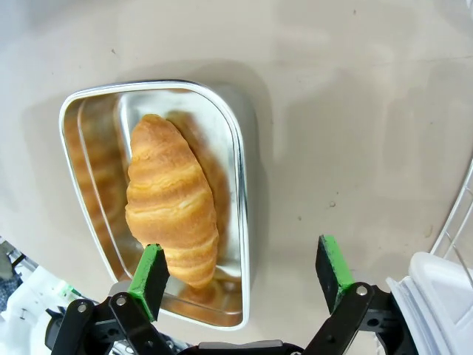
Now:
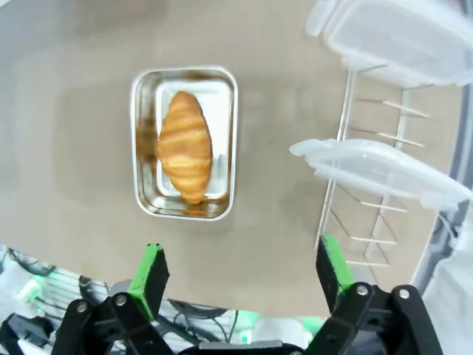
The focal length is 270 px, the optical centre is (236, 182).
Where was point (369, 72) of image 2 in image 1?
out of view
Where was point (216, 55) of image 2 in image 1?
[209, 30]
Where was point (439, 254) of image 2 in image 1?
out of view
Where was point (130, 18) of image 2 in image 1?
out of view
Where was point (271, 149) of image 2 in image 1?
[329, 218]
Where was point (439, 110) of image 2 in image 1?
out of view
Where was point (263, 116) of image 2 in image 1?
[317, 159]
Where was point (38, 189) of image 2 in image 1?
[34, 217]
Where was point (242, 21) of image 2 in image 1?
out of view
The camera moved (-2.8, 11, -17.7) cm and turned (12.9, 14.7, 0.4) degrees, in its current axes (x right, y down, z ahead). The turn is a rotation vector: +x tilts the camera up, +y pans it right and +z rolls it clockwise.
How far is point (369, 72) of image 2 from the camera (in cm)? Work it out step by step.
In image 1: out of view, so can't triangulate
Depth ≈ 31.0 cm
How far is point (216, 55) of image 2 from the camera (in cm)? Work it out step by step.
In image 1: (209, 30)
Lens distortion: too large to triangulate
Depth ≈ 32.9 cm
